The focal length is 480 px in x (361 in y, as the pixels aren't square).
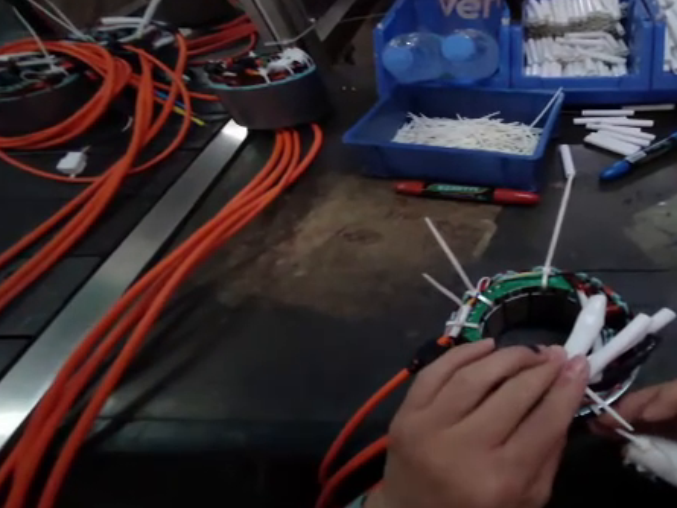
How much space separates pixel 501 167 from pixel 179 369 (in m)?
0.330

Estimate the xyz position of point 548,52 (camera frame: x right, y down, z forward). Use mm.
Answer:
(248, -335, 520)

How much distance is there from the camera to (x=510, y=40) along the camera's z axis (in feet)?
1.544

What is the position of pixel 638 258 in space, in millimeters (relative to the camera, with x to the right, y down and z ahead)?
(244, 9, 350)

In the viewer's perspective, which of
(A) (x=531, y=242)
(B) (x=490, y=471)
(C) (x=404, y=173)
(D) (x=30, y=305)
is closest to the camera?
(B) (x=490, y=471)

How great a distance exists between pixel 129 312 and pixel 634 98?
1.781 ft

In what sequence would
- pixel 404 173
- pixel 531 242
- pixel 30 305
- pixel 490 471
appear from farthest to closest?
1. pixel 30 305
2. pixel 404 173
3. pixel 531 242
4. pixel 490 471

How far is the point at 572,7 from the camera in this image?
500 millimetres

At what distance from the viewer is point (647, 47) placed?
414 mm

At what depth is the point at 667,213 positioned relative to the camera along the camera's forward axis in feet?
1.185

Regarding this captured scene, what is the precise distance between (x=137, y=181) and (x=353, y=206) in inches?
10.80

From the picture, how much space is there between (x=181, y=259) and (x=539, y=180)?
1.075ft

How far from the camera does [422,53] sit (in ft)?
1.560

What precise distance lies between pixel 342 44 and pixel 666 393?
0.902 meters

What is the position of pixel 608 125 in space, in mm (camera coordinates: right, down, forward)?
(288, -188, 454)

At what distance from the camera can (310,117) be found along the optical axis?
0.614 m

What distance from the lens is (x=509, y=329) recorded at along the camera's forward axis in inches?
13.26

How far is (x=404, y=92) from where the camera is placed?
1.782ft

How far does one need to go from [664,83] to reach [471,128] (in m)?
0.225

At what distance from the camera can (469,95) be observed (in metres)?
0.509

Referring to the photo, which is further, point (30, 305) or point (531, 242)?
point (30, 305)

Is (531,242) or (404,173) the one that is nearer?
(531,242)
